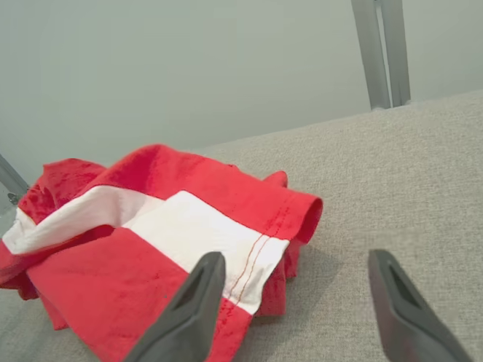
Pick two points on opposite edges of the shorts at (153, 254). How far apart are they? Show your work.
Real size ≈ 12.9 cm
Opposite edges: (87, 345), (221, 163)
Size in pixels = sqrt((221 - 87)^2 + (345 - 163)^2) = 226 px
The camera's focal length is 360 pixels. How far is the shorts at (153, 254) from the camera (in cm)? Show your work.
Distance from the camera = focal length * real size / size in pixels = 360 * 12.9 / 226 = 20.5 cm
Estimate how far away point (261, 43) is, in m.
0.637
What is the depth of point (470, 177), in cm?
24.9
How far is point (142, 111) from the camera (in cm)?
77.9
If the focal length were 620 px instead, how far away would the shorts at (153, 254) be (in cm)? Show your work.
Distance from the camera = focal length * real size / size in pixels = 620 * 12.9 / 226 = 35.4 cm
